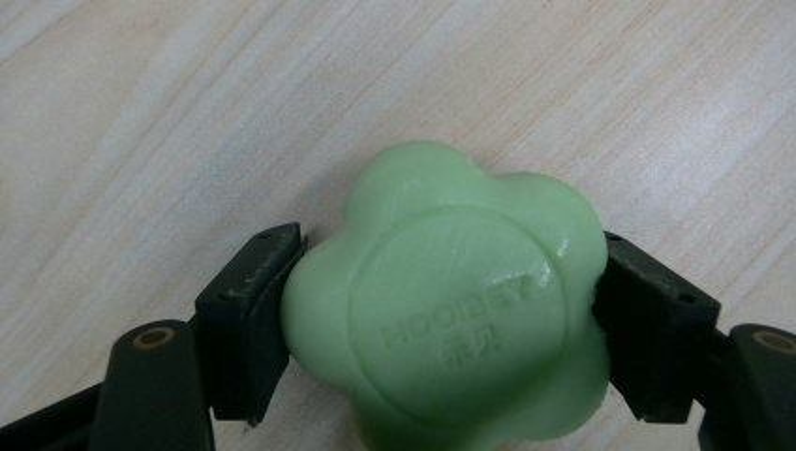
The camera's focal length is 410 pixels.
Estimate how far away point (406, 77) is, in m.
0.11
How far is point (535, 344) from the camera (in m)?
0.06
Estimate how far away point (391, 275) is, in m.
0.06
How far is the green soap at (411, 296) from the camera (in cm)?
6.9
